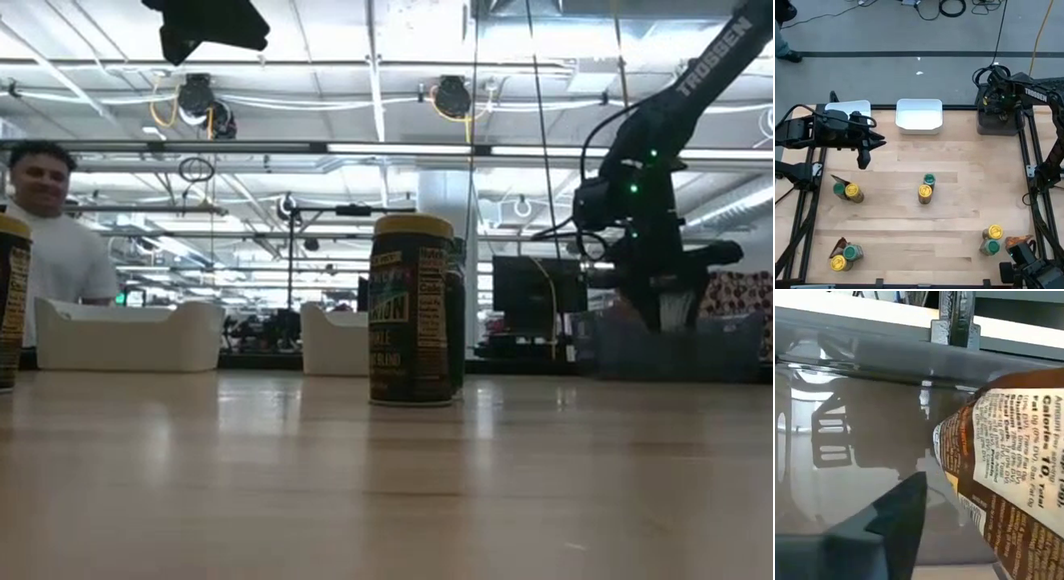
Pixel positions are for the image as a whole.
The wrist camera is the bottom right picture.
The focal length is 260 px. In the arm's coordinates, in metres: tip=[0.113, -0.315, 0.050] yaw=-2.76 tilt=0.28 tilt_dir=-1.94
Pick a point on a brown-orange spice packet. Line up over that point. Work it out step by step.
Brown-orange spice packet: at (1055, 460)
Where the gripper would land: (976, 481)
Offset right in the image ≈ 0.001 m
Offset up in the image ≈ 0.022 m
Image right, in the arm's axes = (cos(yaw), sin(yaw)) = (cos(-2.76), sin(-2.76)) = (-0.928, -0.372)
Image up, in the arm's axes = (-sin(yaw), cos(yaw)) = (0.372, -0.928)
Move = offset right × image right + offset up × image up = 0.001 × (-0.928, -0.372) + 0.022 × (0.372, -0.928) = (0.007, -0.021) m
New position = tip + move = (0.113, -0.315) + (0.007, -0.021) = (0.120, -0.336) m
Length of the move = √(0.007² + (-0.021)²) = 0.022 m
Already lined up (within 0.02 m)? 0.022 ≥ 0.02, so no
